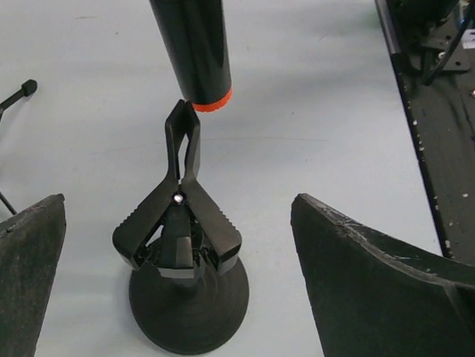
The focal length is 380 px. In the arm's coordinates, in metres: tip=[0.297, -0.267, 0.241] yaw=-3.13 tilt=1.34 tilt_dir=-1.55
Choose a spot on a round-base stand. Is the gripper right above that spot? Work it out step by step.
Round-base stand: pixel (186, 239)
Where the gripper would land: (179, 213)
Error right in the picture ≈ 0.003 m
Error up in the picture ≈ -0.011 m
Picture right, in the arm's axes = (cos(yaw), sin(yaw)) = (cos(-3.13), sin(-3.13)) = (-1.000, -0.012)
Picture up, in the arm's axes = (-sin(yaw), cos(yaw)) = (0.012, -1.000)
Move = error right × picture right + error up × picture up = 0.003 × (-1.000, -0.012) + (-0.011) × (0.012, -1.000) = (-0.003, 0.011) m
Target = tip + move = (0.297, -0.267) + (-0.003, 0.011) = (0.294, -0.256) m
Length of the move = √((-0.003)² + 0.011²) = 0.011 m
Lined up (within 0.02 m)? 0.011 < 0.02, so yes
